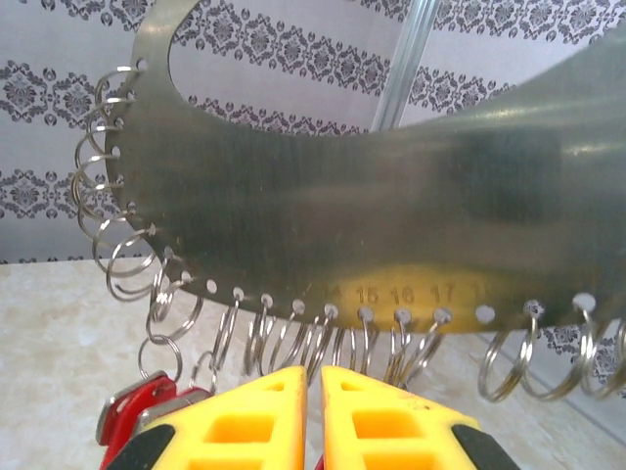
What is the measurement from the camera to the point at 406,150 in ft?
0.313

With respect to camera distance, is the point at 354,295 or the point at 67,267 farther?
the point at 67,267

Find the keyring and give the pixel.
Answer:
[366, 339]

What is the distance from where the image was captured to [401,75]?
2.451ft

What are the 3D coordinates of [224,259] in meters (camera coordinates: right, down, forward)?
(-0.028, 0.007, 0.121)

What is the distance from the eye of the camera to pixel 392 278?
0.336 ft

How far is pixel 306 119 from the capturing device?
70.4cm

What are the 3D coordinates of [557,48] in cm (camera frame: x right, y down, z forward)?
(35.2, -27.5, 54.9)

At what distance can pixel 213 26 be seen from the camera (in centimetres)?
54.8

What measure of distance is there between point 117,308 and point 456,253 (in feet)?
1.520

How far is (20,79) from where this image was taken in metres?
0.458

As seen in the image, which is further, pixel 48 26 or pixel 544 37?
pixel 544 37

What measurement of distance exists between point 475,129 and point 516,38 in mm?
644

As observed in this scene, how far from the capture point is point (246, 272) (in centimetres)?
11.9

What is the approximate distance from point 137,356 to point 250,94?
430mm

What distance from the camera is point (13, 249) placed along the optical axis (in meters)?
0.537

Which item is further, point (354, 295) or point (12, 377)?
point (12, 377)

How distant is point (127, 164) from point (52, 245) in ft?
1.786
